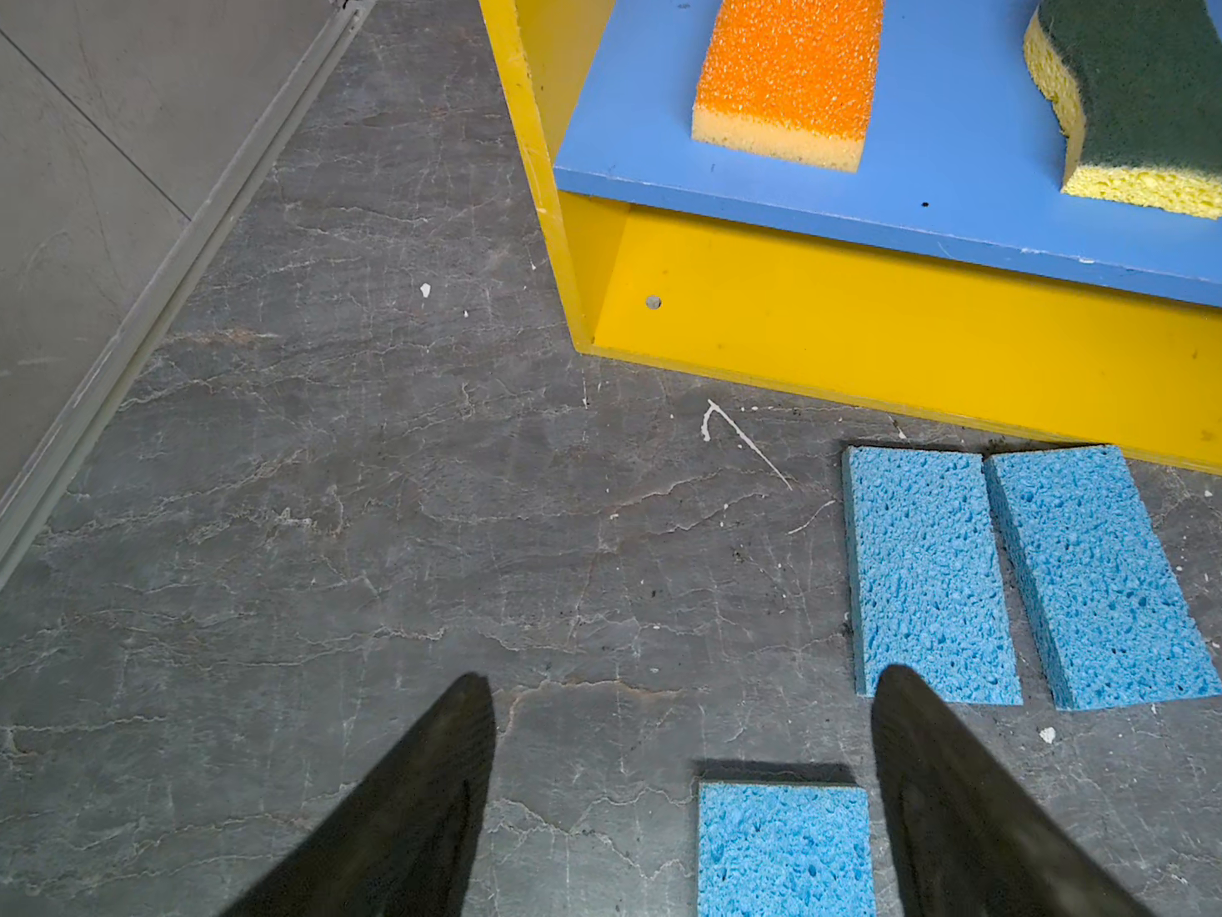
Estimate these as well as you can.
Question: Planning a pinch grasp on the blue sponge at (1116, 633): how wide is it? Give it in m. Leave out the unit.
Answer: 0.080

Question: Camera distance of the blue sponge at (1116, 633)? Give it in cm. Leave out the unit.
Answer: 27.8

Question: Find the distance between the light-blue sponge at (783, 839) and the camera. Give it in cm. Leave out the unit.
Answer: 24.2

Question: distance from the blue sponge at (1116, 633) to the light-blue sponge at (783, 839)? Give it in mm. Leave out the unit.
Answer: 188

